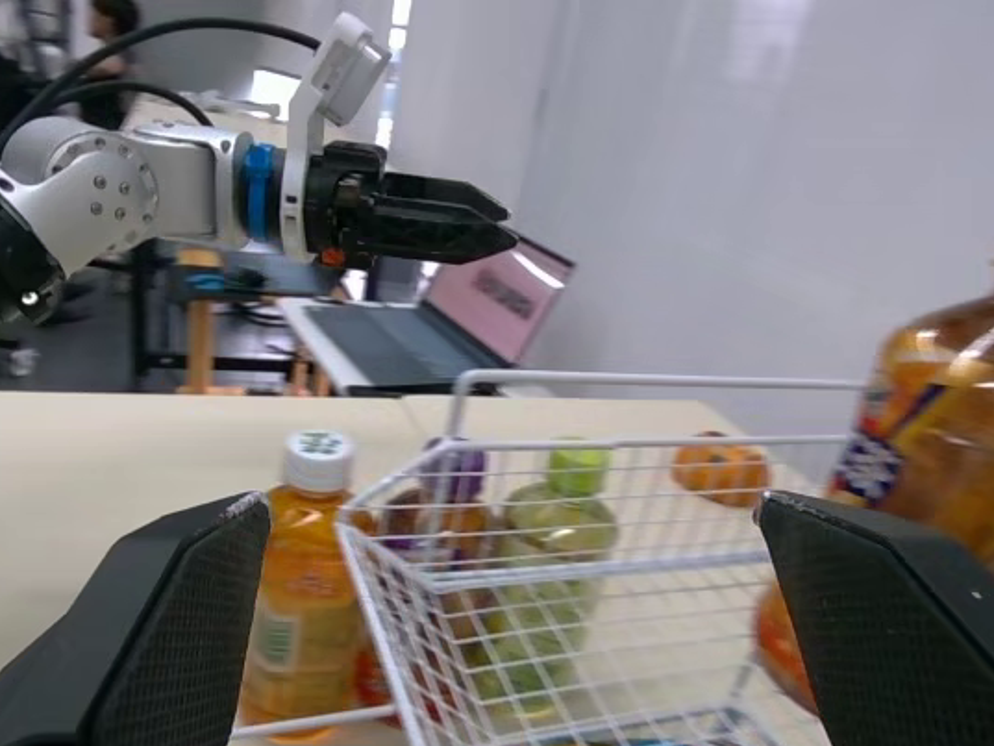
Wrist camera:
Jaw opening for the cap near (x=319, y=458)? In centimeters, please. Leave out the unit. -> 2.9
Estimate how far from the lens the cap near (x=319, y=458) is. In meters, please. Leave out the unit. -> 0.303
